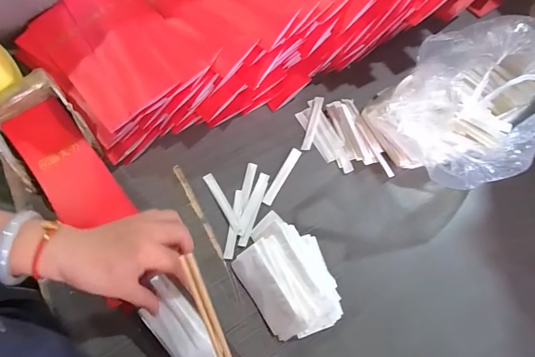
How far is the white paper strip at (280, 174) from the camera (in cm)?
48.4
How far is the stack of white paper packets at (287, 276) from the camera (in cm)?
41.8
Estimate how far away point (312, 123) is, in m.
0.519
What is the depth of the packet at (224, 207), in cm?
46.8
